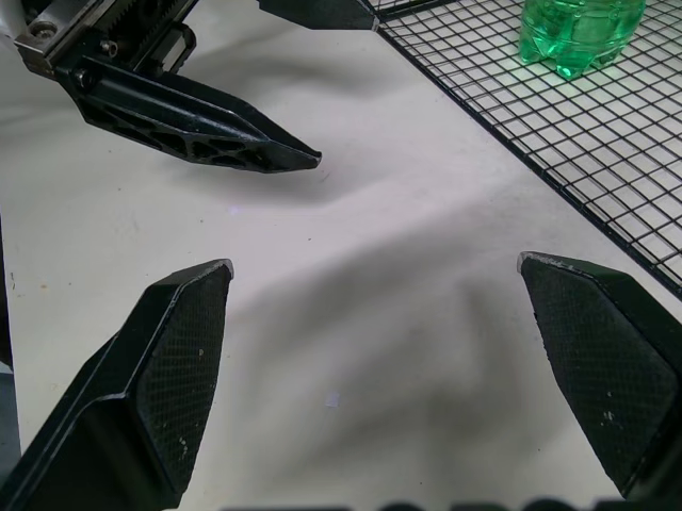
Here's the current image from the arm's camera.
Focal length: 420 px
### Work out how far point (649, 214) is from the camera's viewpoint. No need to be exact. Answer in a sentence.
Point (649, 214) sits about 18 centimeters away.

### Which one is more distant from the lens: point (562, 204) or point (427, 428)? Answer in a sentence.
Point (562, 204) sits farther back.

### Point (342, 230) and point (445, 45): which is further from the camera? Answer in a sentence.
My answer is point (445, 45).

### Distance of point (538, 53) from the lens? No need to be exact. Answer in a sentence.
I'd say 24 centimeters.

